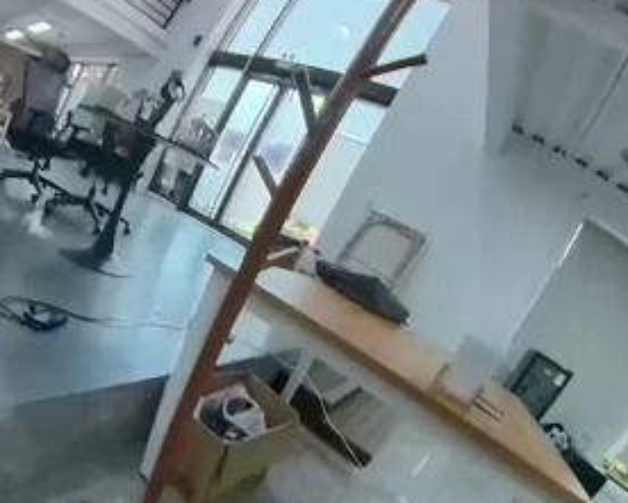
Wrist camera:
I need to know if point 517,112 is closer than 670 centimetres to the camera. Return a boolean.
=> True
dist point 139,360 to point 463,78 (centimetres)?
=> 422 centimetres
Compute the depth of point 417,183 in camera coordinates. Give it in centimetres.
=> 376 centimetres
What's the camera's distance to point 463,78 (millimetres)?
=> 3749 millimetres
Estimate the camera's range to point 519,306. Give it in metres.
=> 3.14 metres
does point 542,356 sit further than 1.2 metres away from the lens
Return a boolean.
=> True
